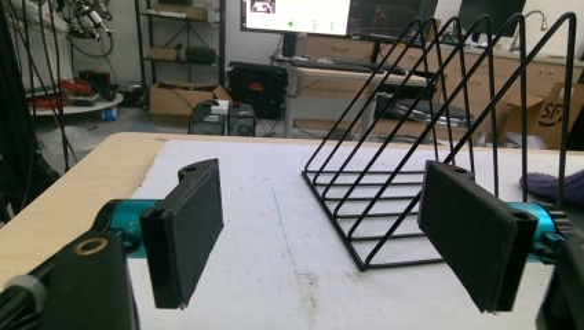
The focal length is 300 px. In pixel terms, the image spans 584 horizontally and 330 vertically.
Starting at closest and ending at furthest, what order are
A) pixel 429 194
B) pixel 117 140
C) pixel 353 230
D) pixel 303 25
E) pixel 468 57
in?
1. pixel 429 194
2. pixel 353 230
3. pixel 117 140
4. pixel 303 25
5. pixel 468 57

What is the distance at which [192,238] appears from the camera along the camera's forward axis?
7.8 cm

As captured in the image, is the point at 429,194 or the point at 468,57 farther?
the point at 468,57

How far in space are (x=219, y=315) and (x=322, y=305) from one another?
0.209 ft

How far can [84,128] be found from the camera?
219.5cm

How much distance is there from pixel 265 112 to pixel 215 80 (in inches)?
28.32

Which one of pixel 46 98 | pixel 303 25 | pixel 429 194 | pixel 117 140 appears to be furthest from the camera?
pixel 46 98

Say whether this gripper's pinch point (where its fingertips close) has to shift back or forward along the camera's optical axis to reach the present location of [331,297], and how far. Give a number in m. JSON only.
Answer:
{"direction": "forward", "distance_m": 0.082}

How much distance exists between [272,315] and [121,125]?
8.450ft

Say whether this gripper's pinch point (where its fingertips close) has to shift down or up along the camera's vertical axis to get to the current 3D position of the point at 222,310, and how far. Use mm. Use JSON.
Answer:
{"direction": "down", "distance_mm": 80}

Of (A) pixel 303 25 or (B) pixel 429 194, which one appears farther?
(A) pixel 303 25

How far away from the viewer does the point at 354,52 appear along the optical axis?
2553 mm

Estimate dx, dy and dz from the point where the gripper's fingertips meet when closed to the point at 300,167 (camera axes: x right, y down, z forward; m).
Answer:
(0.002, -0.004, 0.267)

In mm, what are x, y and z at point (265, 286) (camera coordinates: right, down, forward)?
(-18, 81, 198)

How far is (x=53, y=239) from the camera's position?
0.240 metres

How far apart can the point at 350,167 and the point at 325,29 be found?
1.539 metres

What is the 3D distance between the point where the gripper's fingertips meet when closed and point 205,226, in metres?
0.045

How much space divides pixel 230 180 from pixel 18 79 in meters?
1.003

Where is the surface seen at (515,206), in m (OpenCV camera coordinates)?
(0.058, 0.011, 0.077)

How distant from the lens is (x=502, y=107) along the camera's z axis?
2792 mm

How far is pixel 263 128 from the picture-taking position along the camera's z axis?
2.625m

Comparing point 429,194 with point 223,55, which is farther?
point 223,55

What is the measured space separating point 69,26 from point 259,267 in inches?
107.03

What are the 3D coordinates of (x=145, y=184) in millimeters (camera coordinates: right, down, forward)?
(-152, 21, 309)

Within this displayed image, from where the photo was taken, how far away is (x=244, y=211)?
279 mm

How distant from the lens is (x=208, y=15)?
2705 mm

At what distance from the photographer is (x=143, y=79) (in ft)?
9.142
